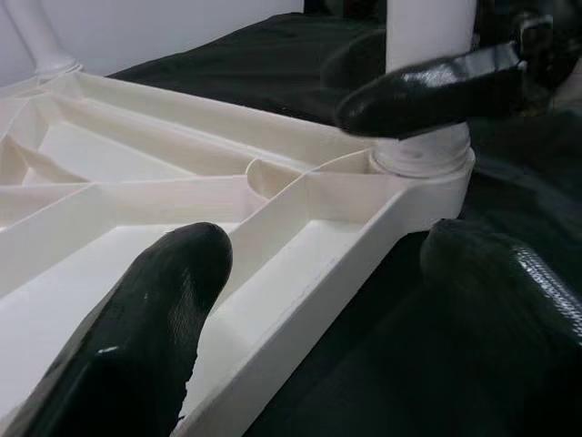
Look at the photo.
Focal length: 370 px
Order the point at 190,140 and the point at 198,423 by distance to the camera: which is closest? Format: JSON
=> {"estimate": "point at 198,423"}
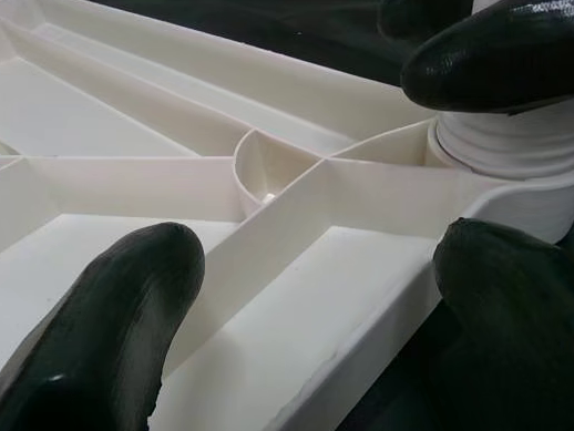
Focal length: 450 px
Order the point at 121,255 and the point at 201,259 by distance to the camera: which is closest? Format: JSON
=> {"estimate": "point at 121,255"}
